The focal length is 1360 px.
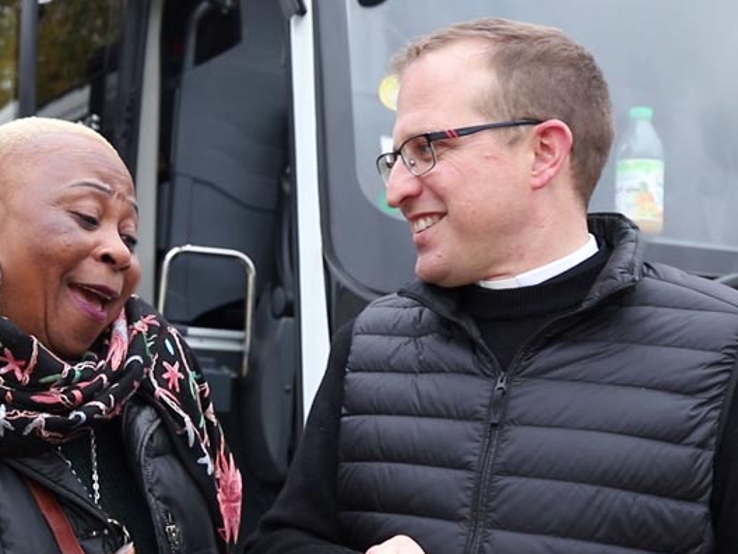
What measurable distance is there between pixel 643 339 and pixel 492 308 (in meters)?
0.23

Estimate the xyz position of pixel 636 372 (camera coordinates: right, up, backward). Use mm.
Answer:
(370, -133, -1932)

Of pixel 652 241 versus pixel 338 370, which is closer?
pixel 338 370

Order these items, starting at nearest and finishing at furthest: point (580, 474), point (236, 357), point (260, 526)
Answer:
1. point (580, 474)
2. point (260, 526)
3. point (236, 357)

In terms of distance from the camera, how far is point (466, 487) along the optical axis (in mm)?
1974

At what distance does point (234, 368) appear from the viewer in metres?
3.60

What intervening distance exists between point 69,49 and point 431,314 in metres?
2.11

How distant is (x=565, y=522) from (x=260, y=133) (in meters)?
2.20

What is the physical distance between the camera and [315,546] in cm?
210

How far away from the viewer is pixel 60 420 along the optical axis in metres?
2.06

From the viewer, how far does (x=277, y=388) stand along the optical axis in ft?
10.9

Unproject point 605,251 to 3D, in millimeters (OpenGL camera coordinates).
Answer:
(353, 38, -2082)

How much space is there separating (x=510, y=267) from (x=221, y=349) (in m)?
1.68

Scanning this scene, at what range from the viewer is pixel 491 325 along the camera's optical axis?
2063 millimetres

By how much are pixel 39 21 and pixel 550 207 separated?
7.63 feet

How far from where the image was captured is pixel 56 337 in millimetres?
2180

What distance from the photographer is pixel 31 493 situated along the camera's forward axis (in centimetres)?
208

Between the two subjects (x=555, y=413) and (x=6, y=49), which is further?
(x=6, y=49)

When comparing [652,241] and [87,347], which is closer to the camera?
[87,347]

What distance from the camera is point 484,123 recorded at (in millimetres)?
2000

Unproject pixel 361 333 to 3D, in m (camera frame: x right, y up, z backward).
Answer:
(-0.01, -0.09, -2.24)

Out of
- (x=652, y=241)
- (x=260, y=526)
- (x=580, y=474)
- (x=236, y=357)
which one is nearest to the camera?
(x=580, y=474)

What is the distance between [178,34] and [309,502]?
6.72ft
